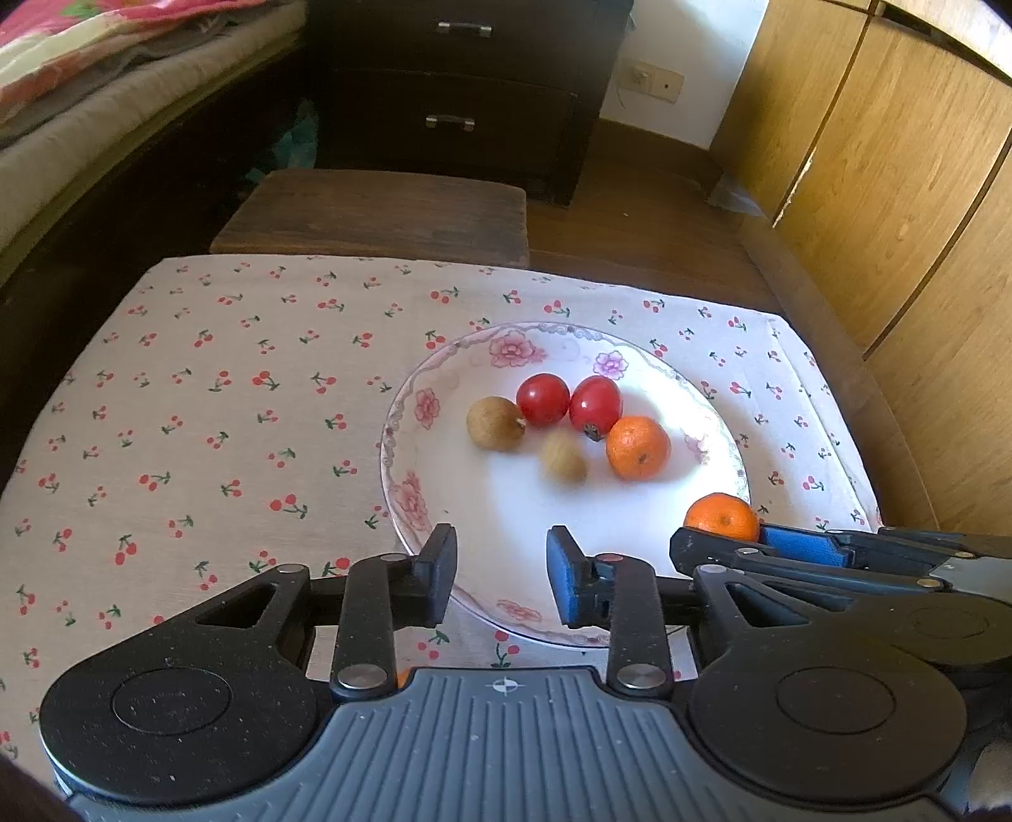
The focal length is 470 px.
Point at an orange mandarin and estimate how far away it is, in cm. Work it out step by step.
Location: (637, 447)
Edges: (636, 415), (641, 481)
Size in the image = √((641 - 636)² + (481 - 415)²) = 66 px
Real size ≈ 3.4 cm
Depth = focal length × real size / size in the image = 470 × 3.4 / 66 = 24.2 cm
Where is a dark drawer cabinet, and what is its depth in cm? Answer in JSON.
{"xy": [455, 82], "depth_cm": 69.7}
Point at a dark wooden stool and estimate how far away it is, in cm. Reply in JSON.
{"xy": [379, 215], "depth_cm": 37.9}
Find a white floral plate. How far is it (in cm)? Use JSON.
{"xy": [436, 404], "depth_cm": 24.3}
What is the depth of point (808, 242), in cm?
78.3
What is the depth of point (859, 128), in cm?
56.8
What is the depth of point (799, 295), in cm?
83.1
